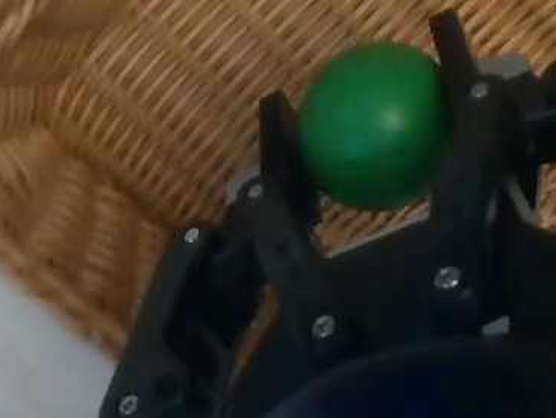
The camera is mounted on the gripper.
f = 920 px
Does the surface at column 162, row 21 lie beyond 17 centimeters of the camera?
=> Yes
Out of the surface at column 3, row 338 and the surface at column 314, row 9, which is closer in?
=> surface at column 314, row 9
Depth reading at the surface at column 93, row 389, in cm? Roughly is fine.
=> 39
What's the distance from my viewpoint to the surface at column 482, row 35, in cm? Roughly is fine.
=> 33
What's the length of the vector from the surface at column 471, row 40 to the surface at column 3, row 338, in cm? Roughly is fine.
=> 22
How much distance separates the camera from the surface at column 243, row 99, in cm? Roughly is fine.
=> 33
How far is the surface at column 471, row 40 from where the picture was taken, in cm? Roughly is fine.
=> 33
